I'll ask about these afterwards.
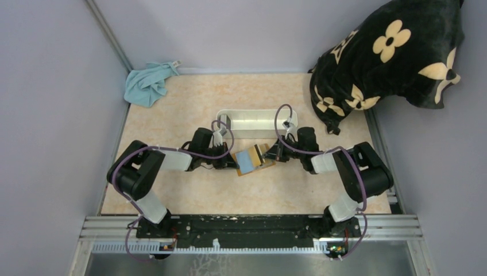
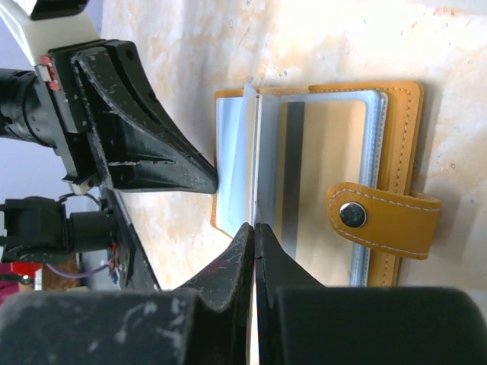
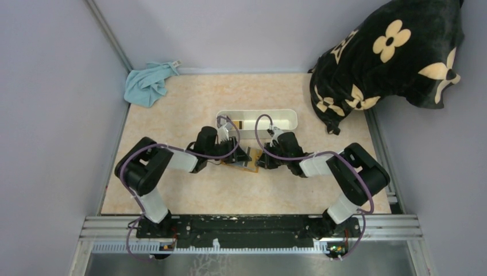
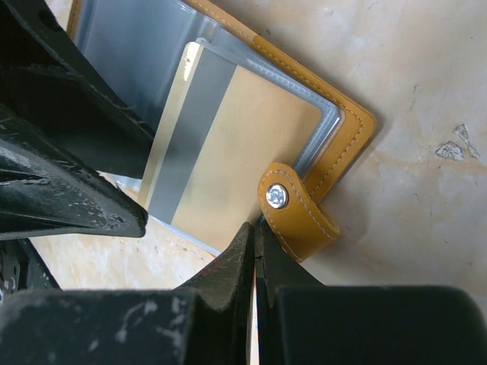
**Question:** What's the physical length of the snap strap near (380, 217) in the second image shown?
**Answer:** roughly 0.039 m

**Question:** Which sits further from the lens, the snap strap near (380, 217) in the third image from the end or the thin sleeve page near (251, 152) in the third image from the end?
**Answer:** the thin sleeve page

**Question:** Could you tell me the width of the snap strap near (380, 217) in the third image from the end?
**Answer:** roughly 0.022 m

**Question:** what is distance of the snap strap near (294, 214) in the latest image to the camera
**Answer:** roughly 0.124 m

